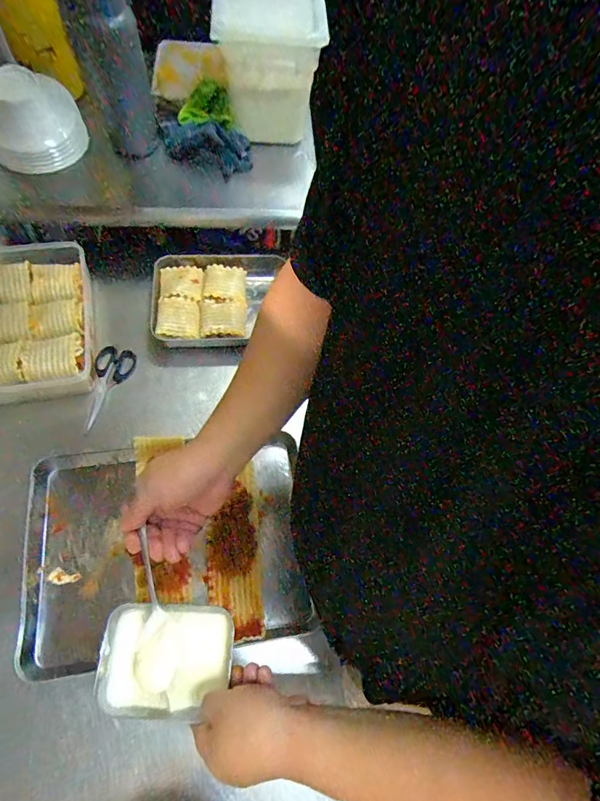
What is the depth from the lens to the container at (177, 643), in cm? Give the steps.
Edge pixels: (97, 664), (232, 664)
Real size parallel to the image plane ~ 13.8 cm
Apparent size = 232 - 97 = 135 px
Focal length ~ 420 px
Depth = focal length * real size / apparent size = 420 * 13.8 / 135 = 42.9 cm
